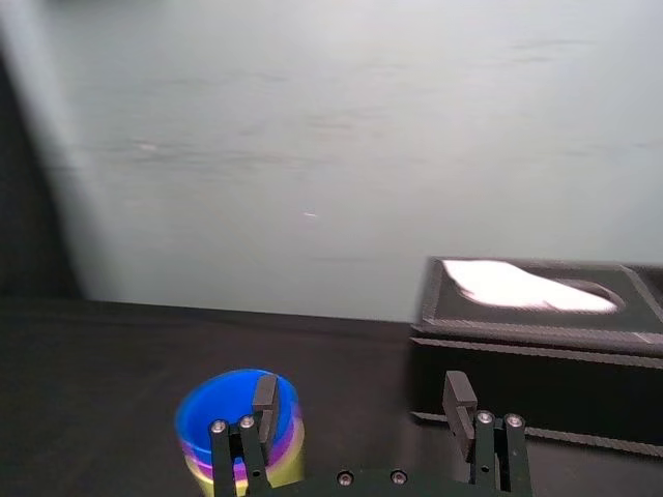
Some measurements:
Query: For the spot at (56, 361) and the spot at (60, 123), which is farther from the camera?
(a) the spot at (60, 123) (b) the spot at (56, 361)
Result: (a)
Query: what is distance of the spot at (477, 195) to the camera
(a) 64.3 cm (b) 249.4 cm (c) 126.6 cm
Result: (a)
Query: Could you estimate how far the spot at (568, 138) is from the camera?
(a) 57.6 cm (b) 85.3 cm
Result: (a)
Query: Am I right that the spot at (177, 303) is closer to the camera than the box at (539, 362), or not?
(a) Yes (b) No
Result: (b)
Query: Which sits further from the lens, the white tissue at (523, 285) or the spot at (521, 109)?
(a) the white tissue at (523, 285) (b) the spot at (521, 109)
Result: (b)
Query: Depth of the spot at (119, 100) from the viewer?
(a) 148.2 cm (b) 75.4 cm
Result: (b)
